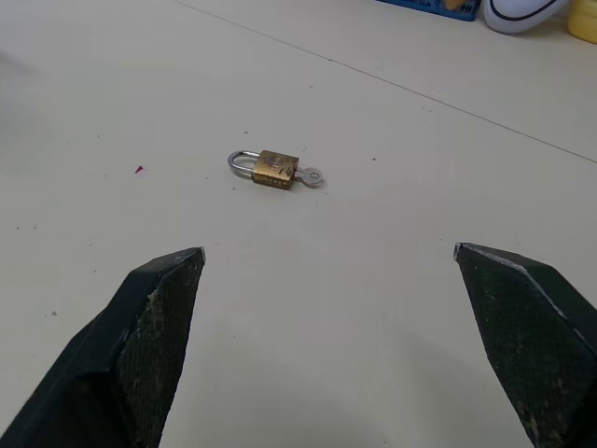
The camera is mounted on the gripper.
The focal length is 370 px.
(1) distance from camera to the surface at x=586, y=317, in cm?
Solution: 6.2 cm from the camera.
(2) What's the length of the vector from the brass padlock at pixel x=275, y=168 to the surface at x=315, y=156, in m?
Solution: About 0.042 m, straight-line.
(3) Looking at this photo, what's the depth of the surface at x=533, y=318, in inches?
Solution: 2.8 in or so.
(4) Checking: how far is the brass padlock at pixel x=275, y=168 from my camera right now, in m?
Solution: Maybe 0.214 m.
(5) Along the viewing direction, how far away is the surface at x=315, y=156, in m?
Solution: Estimated at 0.245 m.
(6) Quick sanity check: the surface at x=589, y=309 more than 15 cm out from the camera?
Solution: No
